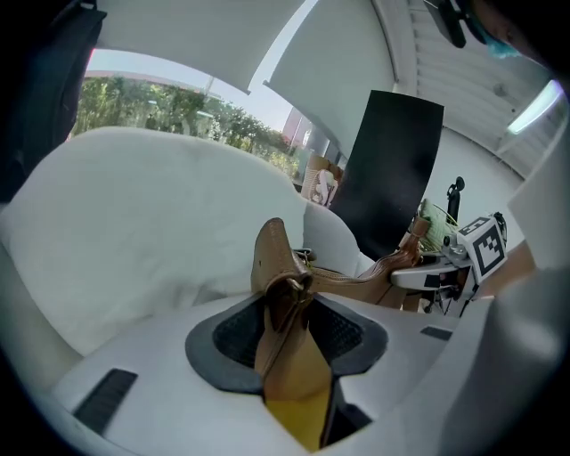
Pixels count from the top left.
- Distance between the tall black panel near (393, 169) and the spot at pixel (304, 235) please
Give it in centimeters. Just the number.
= 47.6
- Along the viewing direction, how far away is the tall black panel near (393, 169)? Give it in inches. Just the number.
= 16.9
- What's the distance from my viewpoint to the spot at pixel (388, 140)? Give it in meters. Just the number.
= 0.416
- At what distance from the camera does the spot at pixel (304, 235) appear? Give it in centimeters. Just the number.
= 31.1
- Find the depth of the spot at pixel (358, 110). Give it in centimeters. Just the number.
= 79.2
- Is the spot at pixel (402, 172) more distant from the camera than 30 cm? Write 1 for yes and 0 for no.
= 1
